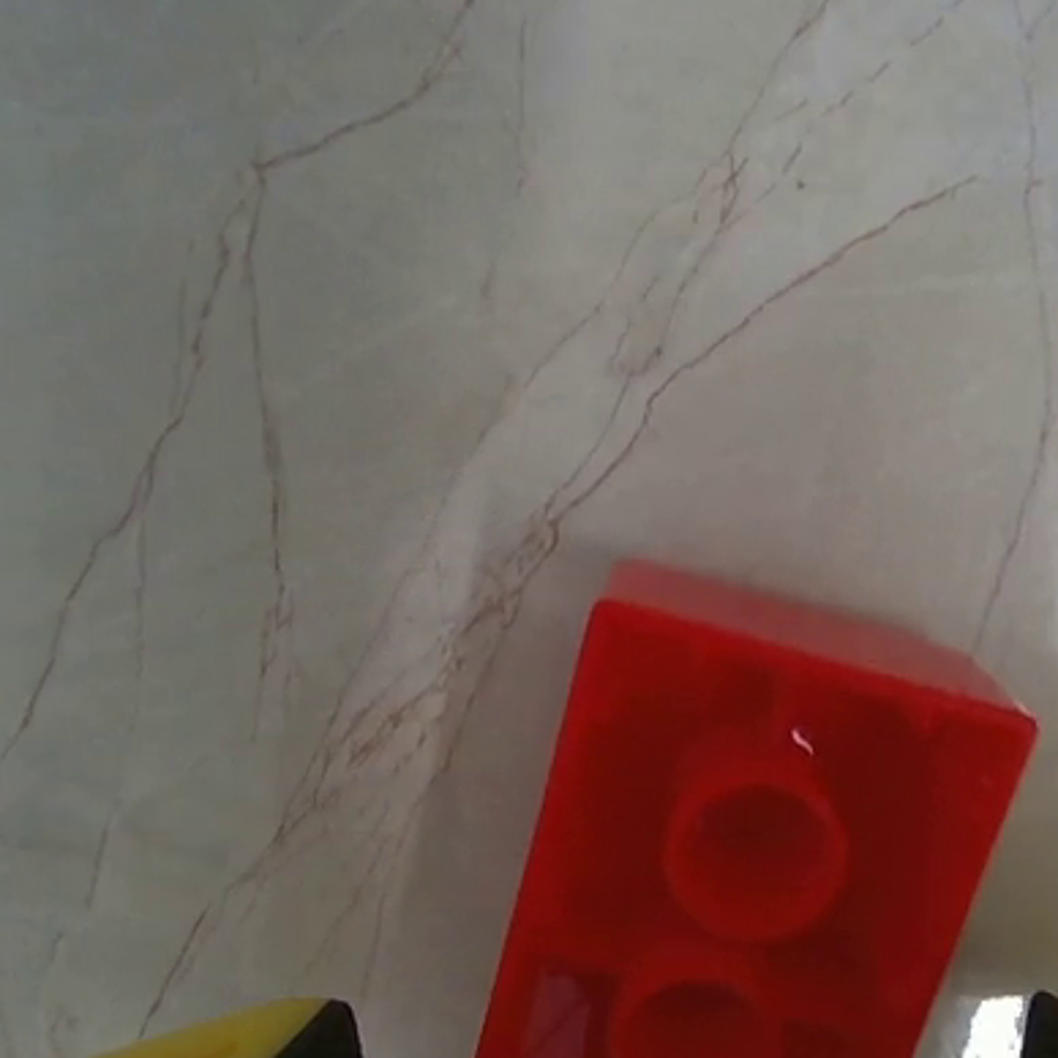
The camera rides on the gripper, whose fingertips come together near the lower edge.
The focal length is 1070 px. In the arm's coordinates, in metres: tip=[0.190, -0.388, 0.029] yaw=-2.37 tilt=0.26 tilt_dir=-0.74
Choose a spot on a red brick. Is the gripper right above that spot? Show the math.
Red brick: at (713, 1002)
Where the gripper would land: (691, 1054)
Offset right in the image ~ 0.002 m
Offset up in the image ~ 0.011 m
Image right, in the arm's axes = (cos(yaw), sin(yaw)) = (cos(-2.37), sin(-2.37)) = (-0.717, -0.697)
Image up, in the arm's axes = (-sin(yaw), cos(yaw)) = (0.697, -0.717)
Move = offset right * image right + offset up * image up = 0.002 * (-0.717, -0.697) + 0.011 * (0.697, -0.717) = (0.006, -0.009) m
Goal = tip + move = (0.190, -0.388) + (0.006, -0.009) = (0.196, -0.397) m
Length of the move = sqrt(0.006**2 + (-0.009)**2) = 0.011 m
Lined up (within 0.02 m)? 0.011 < 0.02, so yes
